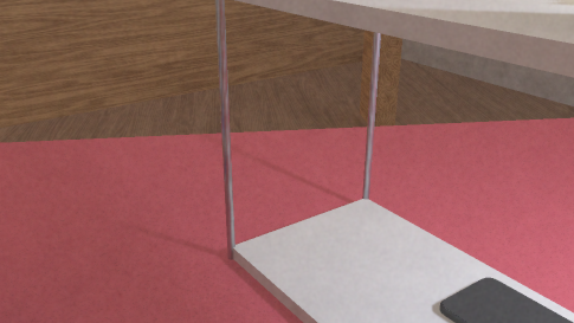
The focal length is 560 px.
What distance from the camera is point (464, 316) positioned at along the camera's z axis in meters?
0.486

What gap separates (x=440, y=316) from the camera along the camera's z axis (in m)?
0.498

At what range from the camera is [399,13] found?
33.0cm

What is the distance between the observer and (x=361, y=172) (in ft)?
2.645

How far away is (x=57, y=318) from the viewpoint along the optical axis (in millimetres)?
512

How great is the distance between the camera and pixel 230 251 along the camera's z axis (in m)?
0.598

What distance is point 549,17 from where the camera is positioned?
313mm
